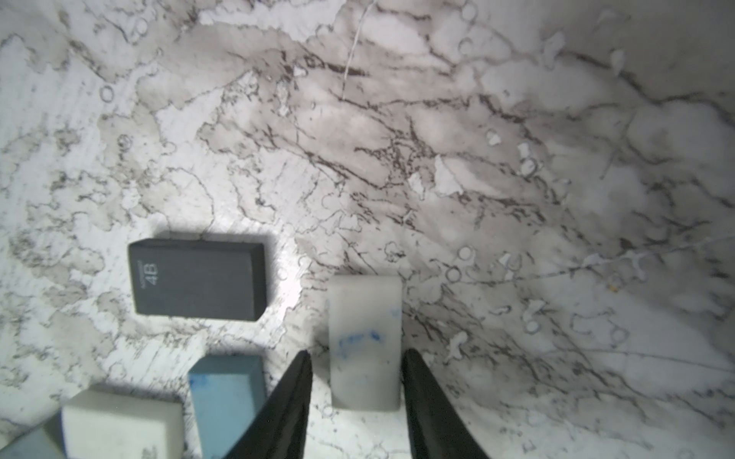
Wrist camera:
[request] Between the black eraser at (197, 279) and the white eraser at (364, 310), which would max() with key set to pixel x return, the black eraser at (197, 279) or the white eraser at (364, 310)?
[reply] the white eraser
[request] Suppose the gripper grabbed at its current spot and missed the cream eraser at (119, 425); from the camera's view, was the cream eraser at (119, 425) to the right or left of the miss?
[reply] left
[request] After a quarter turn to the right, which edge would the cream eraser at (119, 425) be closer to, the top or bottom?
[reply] top
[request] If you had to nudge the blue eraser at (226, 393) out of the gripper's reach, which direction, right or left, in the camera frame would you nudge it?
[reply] left
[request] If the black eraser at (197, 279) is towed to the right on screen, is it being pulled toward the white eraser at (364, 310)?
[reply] yes
